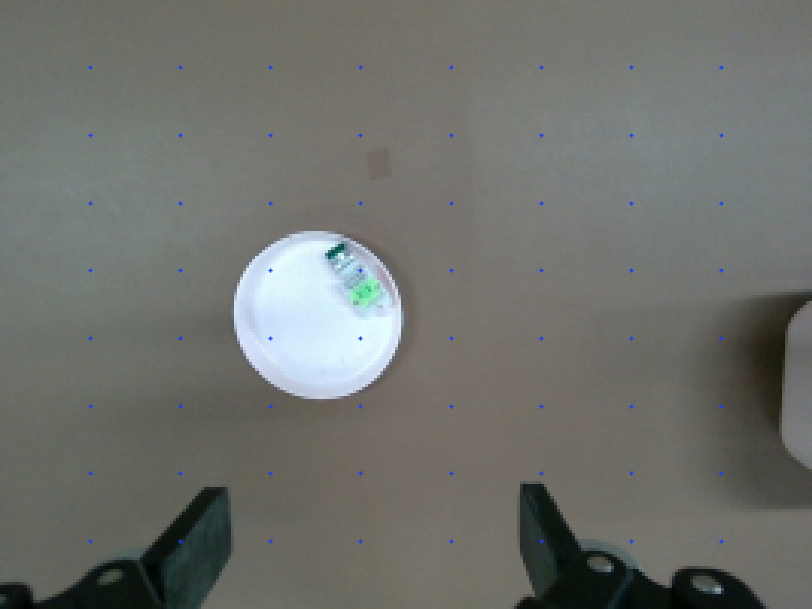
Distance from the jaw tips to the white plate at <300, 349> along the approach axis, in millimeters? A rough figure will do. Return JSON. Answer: {"result_mm": 397}
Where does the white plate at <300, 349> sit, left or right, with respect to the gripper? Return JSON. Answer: {"result": "left"}
